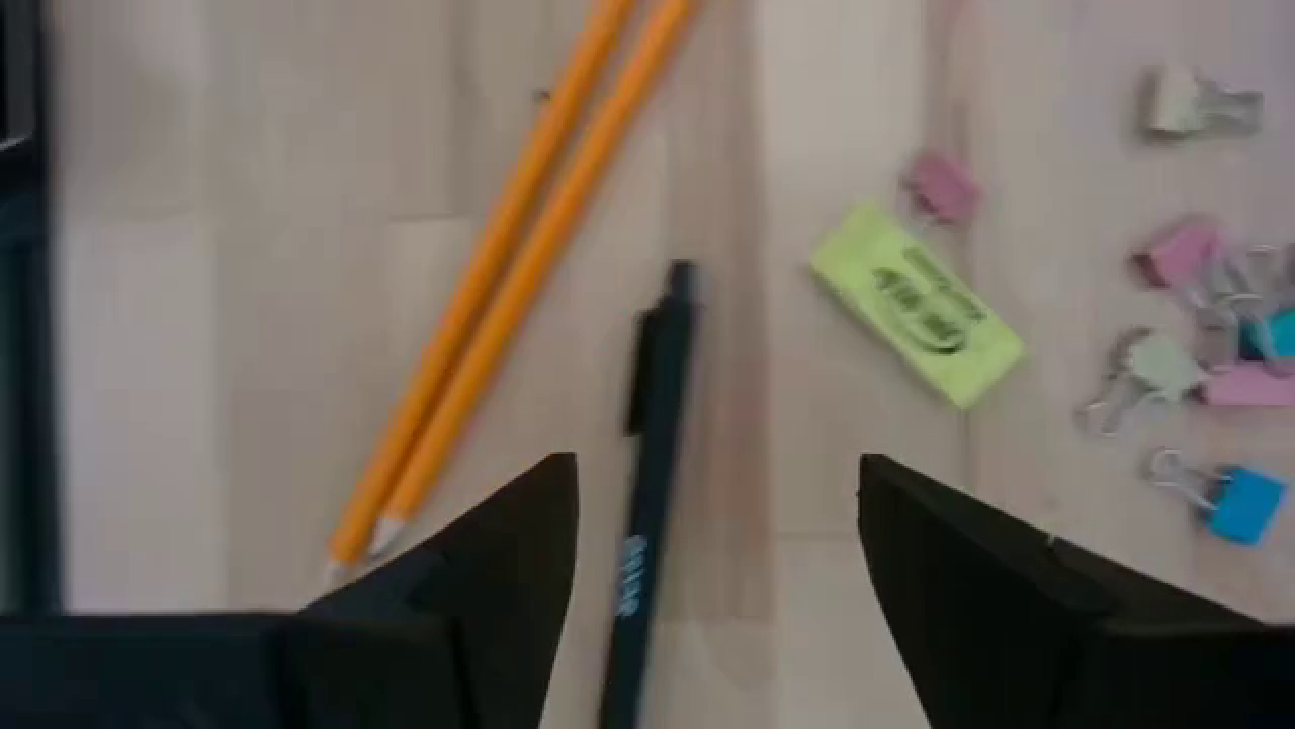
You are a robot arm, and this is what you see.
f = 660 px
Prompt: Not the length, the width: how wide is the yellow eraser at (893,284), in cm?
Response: approx. 2.1 cm

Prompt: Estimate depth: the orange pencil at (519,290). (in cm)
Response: approx. 15.8 cm

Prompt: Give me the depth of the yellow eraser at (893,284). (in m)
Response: approx. 0.152 m

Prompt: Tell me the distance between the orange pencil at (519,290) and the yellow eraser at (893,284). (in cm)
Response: approx. 8.8 cm

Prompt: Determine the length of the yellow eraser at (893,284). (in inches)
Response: approx. 2.0 in

